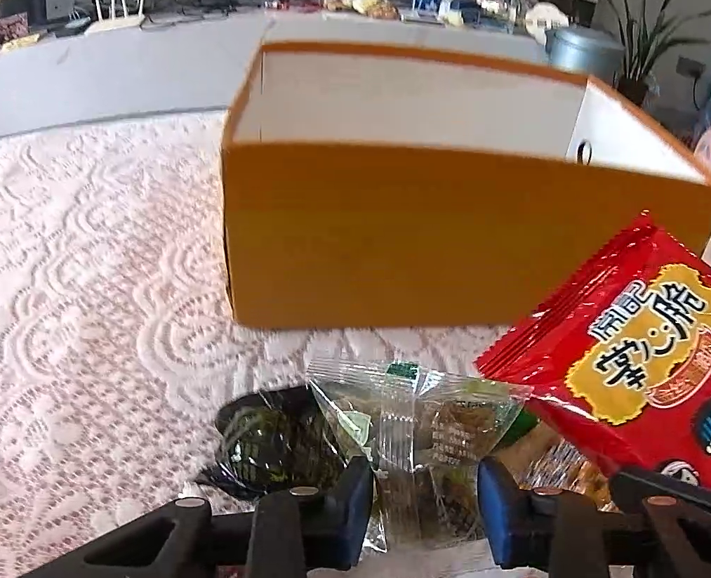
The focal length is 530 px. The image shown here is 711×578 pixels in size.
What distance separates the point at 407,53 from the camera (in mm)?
395

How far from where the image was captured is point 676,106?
2.061 meters

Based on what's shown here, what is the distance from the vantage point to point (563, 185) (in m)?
0.245

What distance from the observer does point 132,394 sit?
0.256 metres

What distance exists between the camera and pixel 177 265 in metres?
0.337

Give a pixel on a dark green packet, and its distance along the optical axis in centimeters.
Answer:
[268,446], 21.3 centimeters

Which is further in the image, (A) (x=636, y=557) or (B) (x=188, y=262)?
(B) (x=188, y=262)

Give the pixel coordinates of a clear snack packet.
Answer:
(422, 432)

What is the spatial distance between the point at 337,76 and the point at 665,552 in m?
0.403

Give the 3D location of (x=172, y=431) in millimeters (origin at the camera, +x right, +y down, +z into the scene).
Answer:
(-92, 67, 241)

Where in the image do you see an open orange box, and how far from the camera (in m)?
[429, 242], 0.264 m

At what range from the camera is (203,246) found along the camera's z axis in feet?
1.165

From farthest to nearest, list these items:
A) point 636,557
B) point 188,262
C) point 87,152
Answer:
point 87,152
point 188,262
point 636,557

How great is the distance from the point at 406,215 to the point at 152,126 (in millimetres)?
388

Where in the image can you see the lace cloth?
[43,333]

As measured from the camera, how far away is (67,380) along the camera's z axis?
0.846ft

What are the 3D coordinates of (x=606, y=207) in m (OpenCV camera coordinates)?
(0.133, -0.046, 0.256)

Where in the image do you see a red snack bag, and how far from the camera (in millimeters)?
(675, 369), 141 millimeters

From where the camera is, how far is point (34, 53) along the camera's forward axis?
135.9 cm

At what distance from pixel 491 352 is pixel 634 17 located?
2220 mm

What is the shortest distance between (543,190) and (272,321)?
161mm

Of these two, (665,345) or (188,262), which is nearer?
(665,345)
